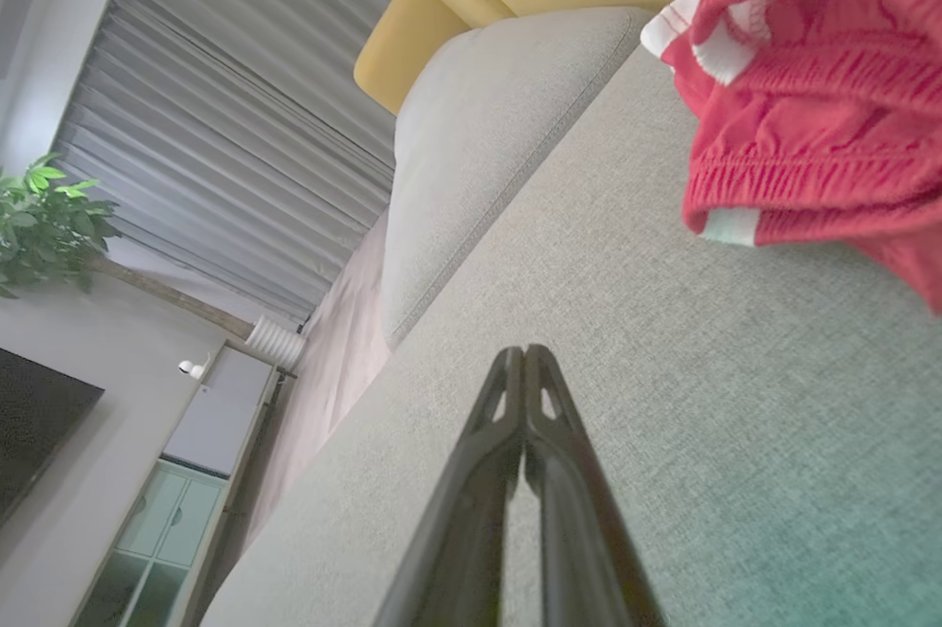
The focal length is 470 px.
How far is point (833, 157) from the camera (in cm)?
12.0
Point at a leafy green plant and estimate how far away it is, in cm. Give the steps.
Position in the image: (45, 227)
Edge pixels: (2, 296), (67, 185)
Apparent size = √((67 − 2)² + (296 − 185)²) = 129 px
Real size ≈ 73.8 cm
Distance = focal length × real size / apparent size = 470 × 73.8 / 129 = 268.9 cm
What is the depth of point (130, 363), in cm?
270.4
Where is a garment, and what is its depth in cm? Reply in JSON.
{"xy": [899, 71], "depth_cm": 10.5}
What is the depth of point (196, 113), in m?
3.15
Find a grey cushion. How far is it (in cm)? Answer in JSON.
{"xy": [512, 79], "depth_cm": 65.2}
